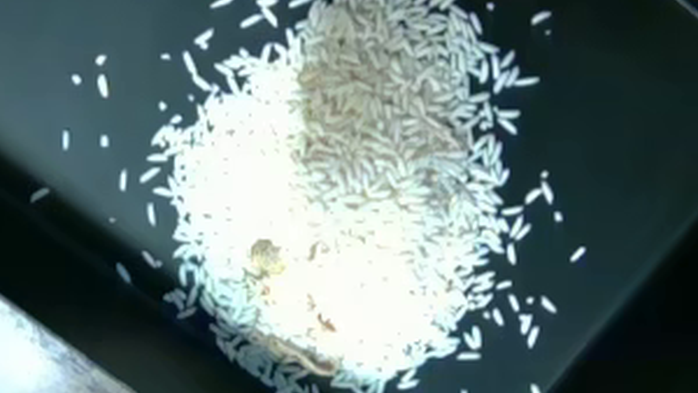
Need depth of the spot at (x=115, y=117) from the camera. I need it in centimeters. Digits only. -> 21.7
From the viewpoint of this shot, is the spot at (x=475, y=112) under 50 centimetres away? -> yep
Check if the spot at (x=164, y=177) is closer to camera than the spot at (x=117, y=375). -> nope
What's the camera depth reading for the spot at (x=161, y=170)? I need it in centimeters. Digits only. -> 22.1
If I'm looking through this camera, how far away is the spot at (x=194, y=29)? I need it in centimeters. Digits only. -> 21.6
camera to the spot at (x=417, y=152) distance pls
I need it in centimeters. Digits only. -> 22.5
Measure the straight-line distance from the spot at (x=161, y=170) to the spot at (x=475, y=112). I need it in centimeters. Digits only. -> 9.4
